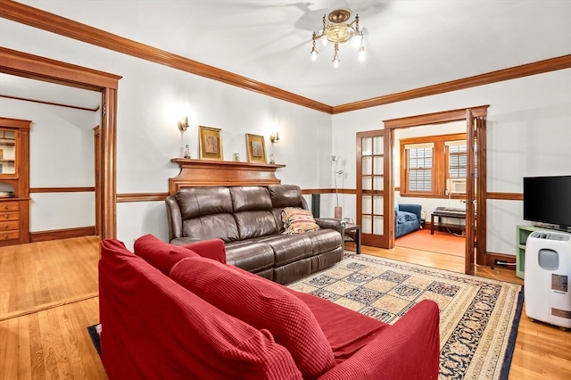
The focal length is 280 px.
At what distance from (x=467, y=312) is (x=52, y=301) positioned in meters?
3.92

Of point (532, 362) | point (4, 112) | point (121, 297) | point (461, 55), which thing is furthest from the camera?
point (4, 112)

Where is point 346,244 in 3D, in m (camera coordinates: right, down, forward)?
(1.12, 1.00, 5.14)

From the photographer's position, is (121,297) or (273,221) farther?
(273,221)

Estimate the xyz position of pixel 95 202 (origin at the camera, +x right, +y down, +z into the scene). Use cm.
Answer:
(-394, 27, 585)

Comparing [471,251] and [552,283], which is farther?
[471,251]

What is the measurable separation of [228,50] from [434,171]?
6.06m

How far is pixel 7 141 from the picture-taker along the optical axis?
520 centimetres

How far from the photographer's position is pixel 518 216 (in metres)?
3.79

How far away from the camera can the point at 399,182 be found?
25.7 ft

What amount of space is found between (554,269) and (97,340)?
3.68 meters

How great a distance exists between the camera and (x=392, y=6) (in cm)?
240

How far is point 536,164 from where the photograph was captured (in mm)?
3660

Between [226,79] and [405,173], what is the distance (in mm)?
5703

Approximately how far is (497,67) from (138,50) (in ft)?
14.6

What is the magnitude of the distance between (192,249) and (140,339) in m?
1.09

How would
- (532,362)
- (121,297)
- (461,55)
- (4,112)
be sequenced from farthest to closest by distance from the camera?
(4,112), (461,55), (532,362), (121,297)

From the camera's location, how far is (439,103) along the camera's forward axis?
4422mm

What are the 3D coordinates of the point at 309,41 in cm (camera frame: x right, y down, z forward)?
(25, -160, 303)

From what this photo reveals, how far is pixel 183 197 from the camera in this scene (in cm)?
320

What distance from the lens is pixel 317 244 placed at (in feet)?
11.5

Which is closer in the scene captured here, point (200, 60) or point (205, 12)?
point (205, 12)

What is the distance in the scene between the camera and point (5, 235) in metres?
4.93
